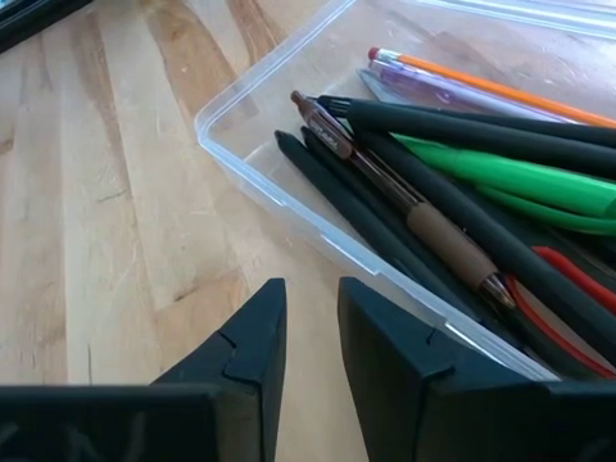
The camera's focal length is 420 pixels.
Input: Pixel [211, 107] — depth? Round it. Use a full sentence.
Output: Relative to the camera, pixel [211, 107] sits at a depth of 25 centimeters.
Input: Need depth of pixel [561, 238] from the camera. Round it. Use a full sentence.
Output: From where the picture was taken, pixel [561, 238] is about 14 centimeters away.
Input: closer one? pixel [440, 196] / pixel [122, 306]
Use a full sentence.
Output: Of pixel [440, 196] and pixel [122, 306], the camera is closer to pixel [440, 196].
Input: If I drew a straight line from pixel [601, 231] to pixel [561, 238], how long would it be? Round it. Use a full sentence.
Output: The 3D distance between pixel [601, 231] and pixel [561, 238] comes to 1 centimeter.
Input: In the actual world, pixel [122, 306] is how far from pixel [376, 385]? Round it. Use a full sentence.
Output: Pixel [122, 306] and pixel [376, 385] are 14 centimeters apart.
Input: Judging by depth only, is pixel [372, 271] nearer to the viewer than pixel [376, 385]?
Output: No.
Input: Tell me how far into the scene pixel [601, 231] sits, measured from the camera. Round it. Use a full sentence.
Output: The depth of pixel [601, 231] is 13 centimeters.
